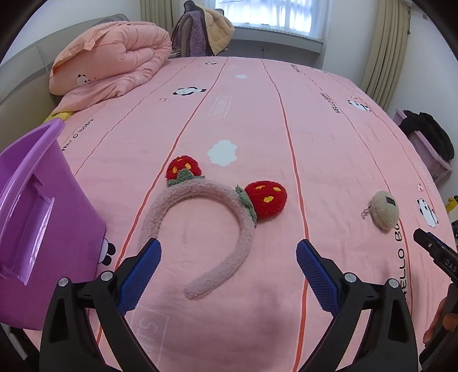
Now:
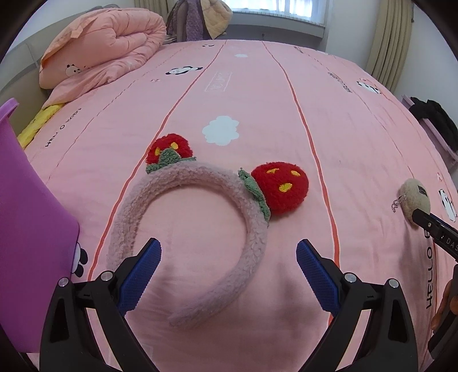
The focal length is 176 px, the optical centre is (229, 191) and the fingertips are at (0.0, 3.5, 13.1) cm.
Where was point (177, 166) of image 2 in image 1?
[191, 182]
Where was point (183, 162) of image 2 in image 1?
[195, 180]
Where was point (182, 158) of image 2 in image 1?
[194, 176]
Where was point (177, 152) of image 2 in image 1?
[191, 172]
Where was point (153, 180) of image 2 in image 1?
[172, 192]
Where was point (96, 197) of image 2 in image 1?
[121, 202]
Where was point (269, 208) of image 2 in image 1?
[256, 213]
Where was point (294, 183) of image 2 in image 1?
[275, 196]
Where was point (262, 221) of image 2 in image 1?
[251, 221]
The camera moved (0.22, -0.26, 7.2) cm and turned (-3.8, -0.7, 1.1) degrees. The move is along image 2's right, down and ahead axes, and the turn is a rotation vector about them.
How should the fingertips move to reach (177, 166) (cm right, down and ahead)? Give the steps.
Same point in image 1: (191, 182)
Lens distortion: small
Corrected for the turn = (191, 182) rotated by (3.8, 0.7, -1.1) degrees = (193, 171)
Shift in x = 193 - 177 = 16 px
Pixels from centre = 193 - 229 = -36 px
Depth = (focal length * move right - pixels from centre * move ahead) / shift = (176 * 0.22 - (-36) * 7.2) / 16 = (38.72 - (-259.2)) / 16 = 297.92 / 16 = 18.6 cm
Right of the camera ~ -5.7 cm
Down from the camera ~ -2.8 cm
Offset = (right, down, depth) - fingertips = (-5.7, -2.8, 18.6) - (0.0, 3.5, 13.1) = (-5.7, -6.3, 5.5) cm
Between the fingers? no
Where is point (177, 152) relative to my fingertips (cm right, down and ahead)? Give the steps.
Same point in image 1: (191, 172)
Lens distortion: too large to triangulate
Estimated depth ~ 18.9 cm
Right of the camera ~ -5.8 cm
Down from the camera ~ -4.4 cm
Offset = (right, down, depth) - fingertips = (-5.8, -4.4, 18.9) - (0.0, 3.5, 13.1) = (-5.8, -7.9, 5.8) cm
Between the fingers? no
